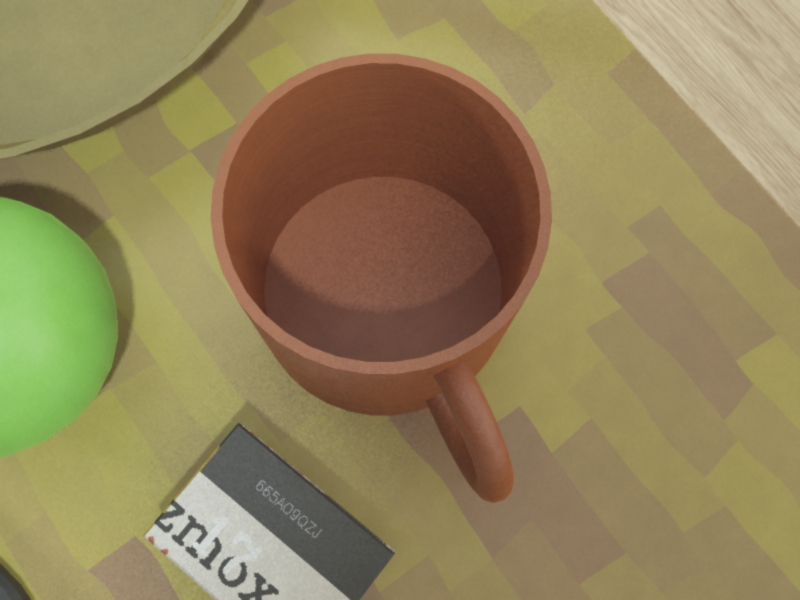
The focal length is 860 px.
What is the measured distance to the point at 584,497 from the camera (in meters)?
0.287

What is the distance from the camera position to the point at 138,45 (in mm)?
322

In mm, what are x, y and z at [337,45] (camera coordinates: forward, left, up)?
(328, 24, 97)

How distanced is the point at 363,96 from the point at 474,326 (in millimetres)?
90

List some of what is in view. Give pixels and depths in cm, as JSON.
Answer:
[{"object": "mug", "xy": [387, 240], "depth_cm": 30.4}]

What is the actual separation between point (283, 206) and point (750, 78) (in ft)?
3.061

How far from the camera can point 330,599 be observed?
25.0 cm

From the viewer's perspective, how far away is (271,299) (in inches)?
11.75

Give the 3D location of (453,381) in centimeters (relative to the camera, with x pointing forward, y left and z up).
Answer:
(22.3, -1.4, -2.1)

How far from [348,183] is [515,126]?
9.4 cm

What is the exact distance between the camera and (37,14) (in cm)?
32.5

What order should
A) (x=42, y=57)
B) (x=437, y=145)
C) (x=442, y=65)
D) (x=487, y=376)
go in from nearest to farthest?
1. (x=442, y=65)
2. (x=437, y=145)
3. (x=487, y=376)
4. (x=42, y=57)

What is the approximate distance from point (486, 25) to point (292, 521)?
0.198m

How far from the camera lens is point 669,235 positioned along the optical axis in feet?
1.019

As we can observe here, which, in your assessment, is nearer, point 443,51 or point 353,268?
point 353,268

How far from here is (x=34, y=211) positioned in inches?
10.03

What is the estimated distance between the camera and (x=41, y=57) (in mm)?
321

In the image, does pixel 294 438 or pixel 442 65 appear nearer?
pixel 442 65
